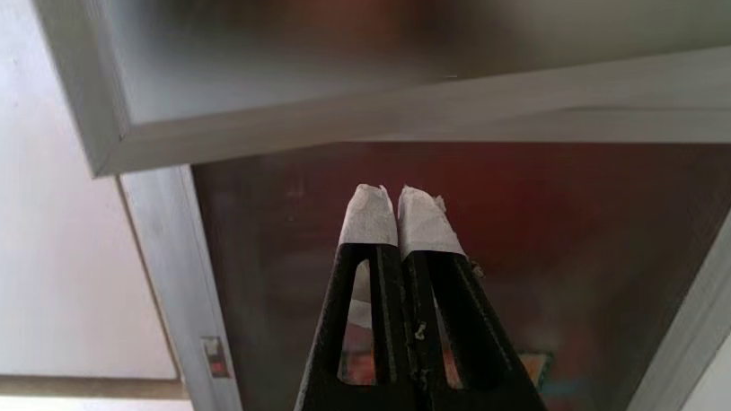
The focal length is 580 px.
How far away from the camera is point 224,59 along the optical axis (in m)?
0.36

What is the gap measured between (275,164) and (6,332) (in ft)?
2.71

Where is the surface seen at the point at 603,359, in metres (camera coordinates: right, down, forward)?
(0.313, 0.203, 0.768)

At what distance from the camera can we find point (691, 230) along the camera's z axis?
631 millimetres

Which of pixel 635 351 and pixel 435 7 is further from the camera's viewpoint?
pixel 635 351

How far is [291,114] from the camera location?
39.9cm

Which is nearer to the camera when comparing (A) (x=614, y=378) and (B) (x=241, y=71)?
(B) (x=241, y=71)

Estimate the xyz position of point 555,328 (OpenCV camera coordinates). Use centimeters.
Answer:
(23.9, 15.6, 73.4)

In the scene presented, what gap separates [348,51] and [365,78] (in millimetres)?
23

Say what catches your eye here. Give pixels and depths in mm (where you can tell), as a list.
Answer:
- open door [145, 129]: 379 mm
- smaller glass door [486, 264]

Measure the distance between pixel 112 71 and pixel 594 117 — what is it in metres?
0.41

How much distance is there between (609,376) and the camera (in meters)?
0.79

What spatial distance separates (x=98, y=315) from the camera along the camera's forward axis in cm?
104.3

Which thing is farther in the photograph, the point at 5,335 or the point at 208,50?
the point at 5,335

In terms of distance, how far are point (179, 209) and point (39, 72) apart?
32.3 cm

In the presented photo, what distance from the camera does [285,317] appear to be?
721mm

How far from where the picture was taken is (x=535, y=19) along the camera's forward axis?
16.03 inches

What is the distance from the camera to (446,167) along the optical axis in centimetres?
58.4
